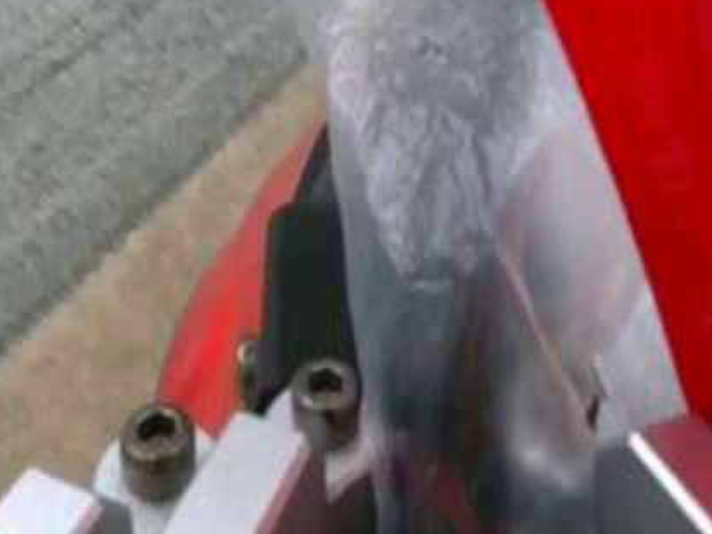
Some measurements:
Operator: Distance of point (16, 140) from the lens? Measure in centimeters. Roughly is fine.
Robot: About 49 cm.
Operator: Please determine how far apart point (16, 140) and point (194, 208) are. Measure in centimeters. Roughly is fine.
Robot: Close to 11 cm.
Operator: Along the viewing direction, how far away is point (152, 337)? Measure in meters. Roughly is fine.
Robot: Its depth is about 0.47 m.
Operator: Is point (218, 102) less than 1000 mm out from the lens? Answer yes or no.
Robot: yes
